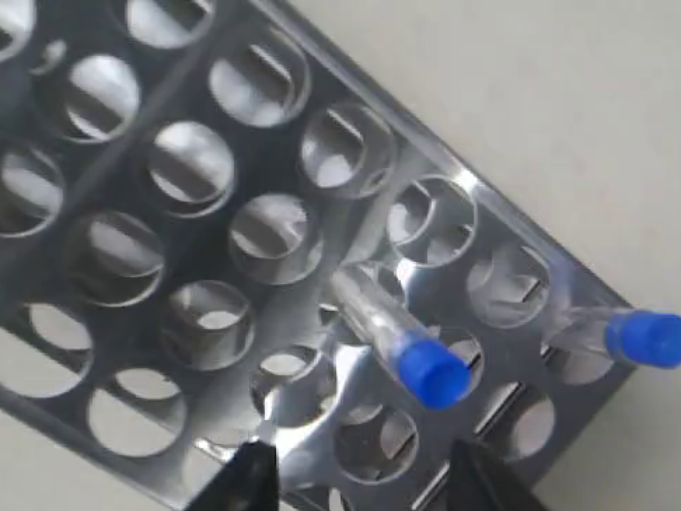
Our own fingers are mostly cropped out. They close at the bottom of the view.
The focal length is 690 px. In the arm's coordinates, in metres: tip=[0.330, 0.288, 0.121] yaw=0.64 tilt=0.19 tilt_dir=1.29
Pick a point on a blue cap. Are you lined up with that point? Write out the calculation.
Blue cap: at (432, 371)
Going straight down, the gripper lands at: (332, 387)
Offset right in the image ≈ 0.015 m
Offset up in the image ≈ 0.015 m
Image right, in the arm's axes = (cos(yaw), sin(yaw)) = (cos(0.64), sin(0.64)) = (0.802, 0.597)
Image up, in the arm's axes = (-sin(yaw), cos(yaw)) = (-0.597, 0.802)
Move = offset right × image right + offset up × image up = 0.015 × (0.802, 0.597) + 0.015 × (-0.597, 0.802) = (0.003, 0.021) m
Target = tip + move = (0.330, 0.288) + (0.003, 0.021) = (0.333, 0.309) m
Length of the move = √(0.003² + 0.021²) = 0.021 m
Lined up (within 0.02 m)? 0.021 ≥ 0.02, so no
